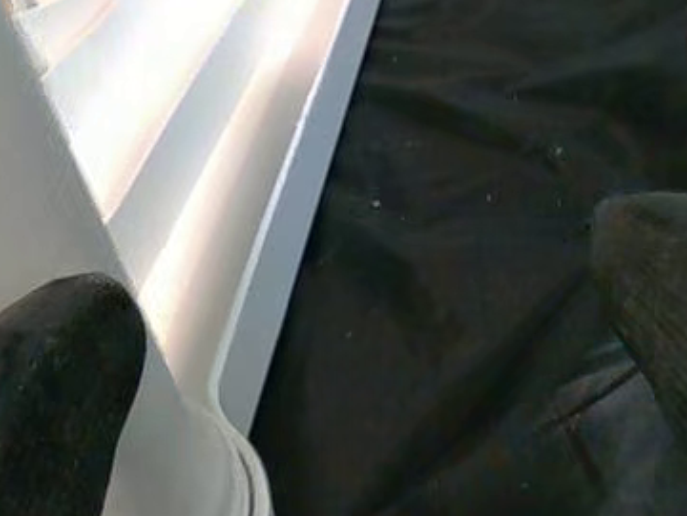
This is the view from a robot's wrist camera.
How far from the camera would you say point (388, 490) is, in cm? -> 16.4
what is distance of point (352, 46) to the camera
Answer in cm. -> 29.6
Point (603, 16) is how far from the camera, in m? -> 0.317
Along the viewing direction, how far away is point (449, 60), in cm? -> 30.9
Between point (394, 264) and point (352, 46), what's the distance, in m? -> 0.114
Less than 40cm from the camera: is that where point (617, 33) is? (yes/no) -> Yes
